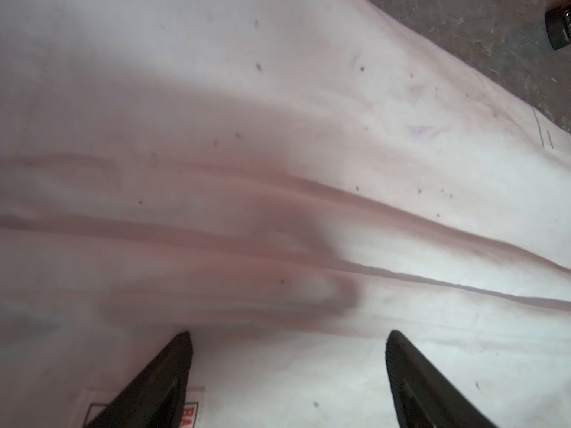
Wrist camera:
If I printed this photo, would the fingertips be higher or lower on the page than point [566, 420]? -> higher
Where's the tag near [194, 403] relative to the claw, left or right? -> left
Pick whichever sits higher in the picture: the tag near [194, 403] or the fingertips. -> the fingertips
